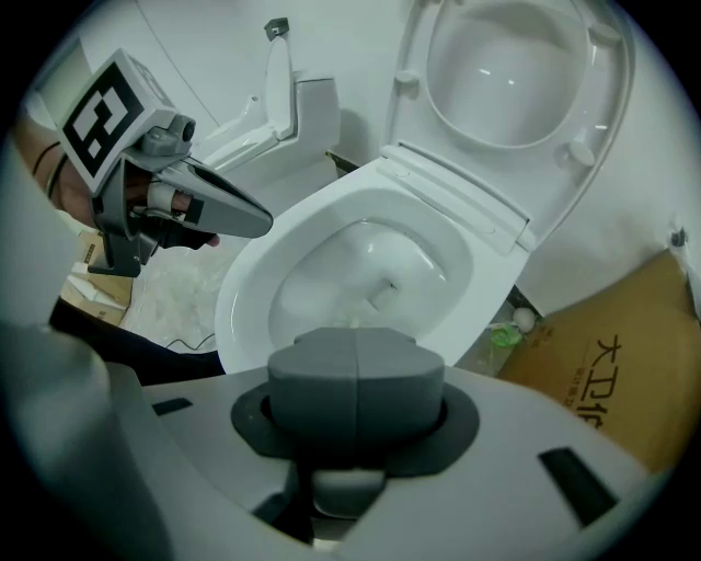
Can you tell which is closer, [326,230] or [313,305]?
[326,230]

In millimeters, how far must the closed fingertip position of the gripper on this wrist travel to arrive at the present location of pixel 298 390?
68

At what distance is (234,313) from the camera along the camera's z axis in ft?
0.67

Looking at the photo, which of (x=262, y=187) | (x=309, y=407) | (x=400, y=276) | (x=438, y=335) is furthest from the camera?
(x=262, y=187)

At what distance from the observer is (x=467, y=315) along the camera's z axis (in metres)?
0.18

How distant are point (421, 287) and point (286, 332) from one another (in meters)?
0.32

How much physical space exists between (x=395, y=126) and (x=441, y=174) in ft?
0.50

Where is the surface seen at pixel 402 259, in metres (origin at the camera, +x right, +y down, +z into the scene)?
(0.125, -0.045, 0.410)

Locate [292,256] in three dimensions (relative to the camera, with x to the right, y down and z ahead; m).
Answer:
(-0.112, -0.037, 0.293)

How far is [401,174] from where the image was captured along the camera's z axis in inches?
11.49

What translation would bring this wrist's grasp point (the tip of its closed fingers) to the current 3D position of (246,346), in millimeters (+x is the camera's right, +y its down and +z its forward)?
(-138, 43, 86)

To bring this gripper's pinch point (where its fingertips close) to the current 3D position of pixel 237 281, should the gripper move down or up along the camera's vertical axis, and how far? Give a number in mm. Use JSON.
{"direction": "up", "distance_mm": 46}

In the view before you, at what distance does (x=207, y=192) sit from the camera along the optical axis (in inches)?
3.40

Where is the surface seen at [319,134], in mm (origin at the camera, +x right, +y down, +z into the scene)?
(-147, -615, 575)

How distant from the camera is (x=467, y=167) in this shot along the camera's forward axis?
22.9 centimetres

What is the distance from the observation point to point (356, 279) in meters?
0.44

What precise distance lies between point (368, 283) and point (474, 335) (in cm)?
32.3

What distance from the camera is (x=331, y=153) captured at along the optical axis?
1028 mm

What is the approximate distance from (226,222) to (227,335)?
161mm

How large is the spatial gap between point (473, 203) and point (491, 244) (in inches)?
3.12

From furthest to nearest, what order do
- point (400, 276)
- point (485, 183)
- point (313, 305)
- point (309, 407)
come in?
point (400, 276) → point (313, 305) → point (485, 183) → point (309, 407)

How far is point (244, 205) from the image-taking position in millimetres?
118

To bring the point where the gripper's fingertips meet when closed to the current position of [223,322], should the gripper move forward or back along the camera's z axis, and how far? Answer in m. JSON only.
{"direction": "forward", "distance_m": 0.086}

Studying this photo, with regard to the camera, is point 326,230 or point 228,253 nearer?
point 326,230

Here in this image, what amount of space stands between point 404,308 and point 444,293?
125 millimetres

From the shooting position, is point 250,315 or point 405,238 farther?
point 405,238

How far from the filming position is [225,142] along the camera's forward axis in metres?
0.61
